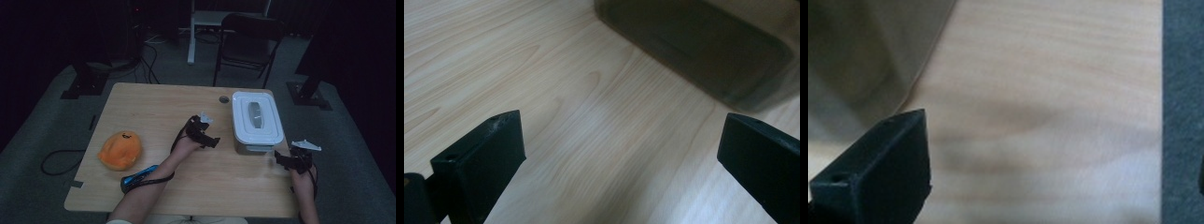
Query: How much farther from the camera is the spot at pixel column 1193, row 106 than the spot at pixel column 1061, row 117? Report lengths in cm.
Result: Around 69.7 cm
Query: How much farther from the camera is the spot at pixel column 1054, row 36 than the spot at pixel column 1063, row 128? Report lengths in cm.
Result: Around 2.4 cm
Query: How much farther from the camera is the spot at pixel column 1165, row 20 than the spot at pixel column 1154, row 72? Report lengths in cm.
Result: Around 83.3 cm
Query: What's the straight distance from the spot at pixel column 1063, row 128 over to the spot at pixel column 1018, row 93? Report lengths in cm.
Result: Around 2.4 cm
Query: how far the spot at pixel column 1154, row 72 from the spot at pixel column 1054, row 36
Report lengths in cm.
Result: Around 4.6 cm
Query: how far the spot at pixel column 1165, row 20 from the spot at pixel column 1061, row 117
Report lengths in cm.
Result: Around 98.5 cm
